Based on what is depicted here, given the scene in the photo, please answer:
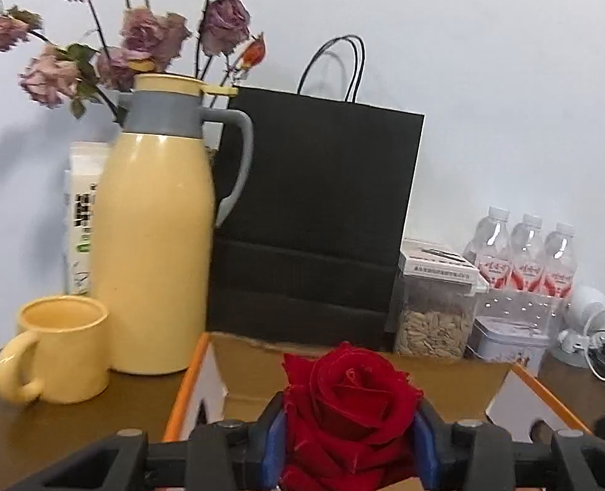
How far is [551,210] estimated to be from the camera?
68.6cm

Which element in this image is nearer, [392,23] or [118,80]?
[118,80]

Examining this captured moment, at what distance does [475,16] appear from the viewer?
24.94 inches

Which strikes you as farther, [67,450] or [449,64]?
[449,64]

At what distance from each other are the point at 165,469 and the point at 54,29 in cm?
80.1

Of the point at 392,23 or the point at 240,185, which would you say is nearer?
the point at 240,185

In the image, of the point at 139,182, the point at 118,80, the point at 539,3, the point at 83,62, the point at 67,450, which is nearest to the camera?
the point at 67,450

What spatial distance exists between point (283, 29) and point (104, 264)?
0.432 metres

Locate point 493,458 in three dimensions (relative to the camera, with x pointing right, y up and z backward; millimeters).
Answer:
(37, -42, -79)

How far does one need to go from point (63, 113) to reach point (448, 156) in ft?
2.048

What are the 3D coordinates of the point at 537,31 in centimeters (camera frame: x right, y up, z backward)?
(37.2, 36.5, -63.2)

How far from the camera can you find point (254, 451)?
0.100m

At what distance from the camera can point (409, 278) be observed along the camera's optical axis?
1.877 feet

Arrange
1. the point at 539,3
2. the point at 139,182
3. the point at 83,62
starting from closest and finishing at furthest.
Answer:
the point at 139,182 < the point at 83,62 < the point at 539,3

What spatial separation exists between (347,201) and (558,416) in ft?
1.171

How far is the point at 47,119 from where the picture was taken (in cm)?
67.6

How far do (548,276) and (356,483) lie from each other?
65.6cm

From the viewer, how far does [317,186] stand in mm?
584

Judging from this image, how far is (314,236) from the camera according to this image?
0.592 metres

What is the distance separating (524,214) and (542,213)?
35 mm

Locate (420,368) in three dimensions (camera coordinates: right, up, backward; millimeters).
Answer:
(120, -125, -450)

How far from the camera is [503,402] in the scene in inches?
17.29

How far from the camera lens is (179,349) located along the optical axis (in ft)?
1.568
